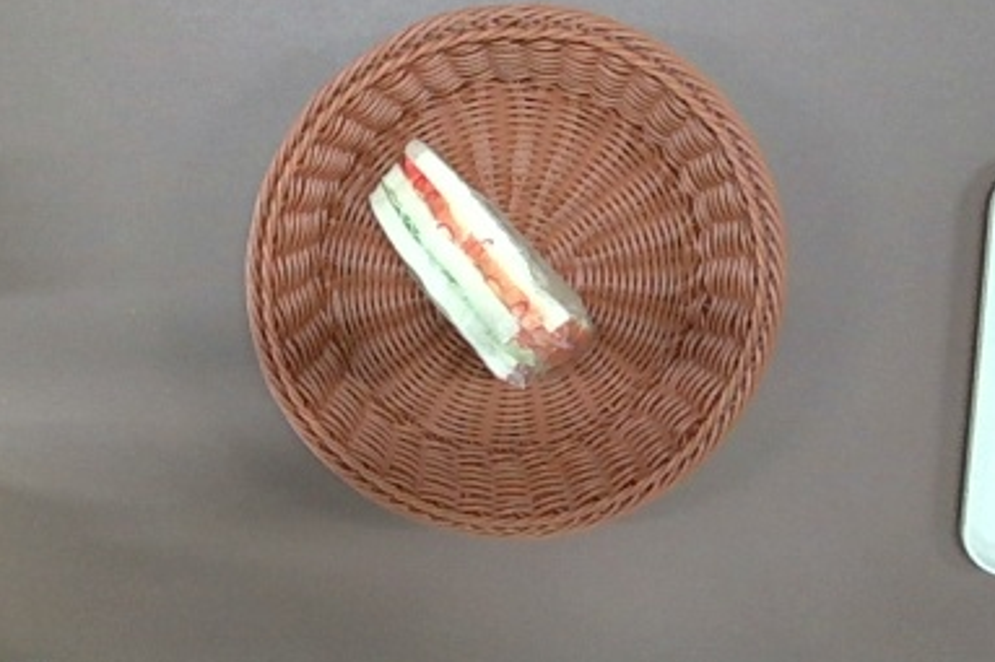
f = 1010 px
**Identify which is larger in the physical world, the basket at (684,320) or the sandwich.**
The basket.

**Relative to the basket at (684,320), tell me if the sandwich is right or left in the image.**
Left.

